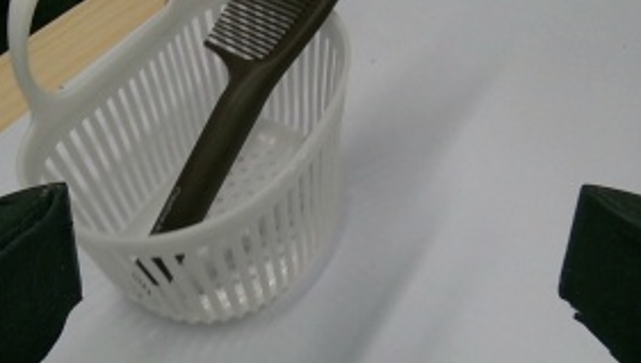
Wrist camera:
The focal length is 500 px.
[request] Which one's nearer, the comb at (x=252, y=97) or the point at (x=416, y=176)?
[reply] The comb at (x=252, y=97).
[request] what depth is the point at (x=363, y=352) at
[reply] 21.5 cm.
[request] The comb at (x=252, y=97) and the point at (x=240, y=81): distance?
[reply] 0.8 cm.
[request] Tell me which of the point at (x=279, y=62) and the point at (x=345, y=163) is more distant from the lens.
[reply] The point at (x=345, y=163).
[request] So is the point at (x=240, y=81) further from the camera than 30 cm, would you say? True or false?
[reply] False.
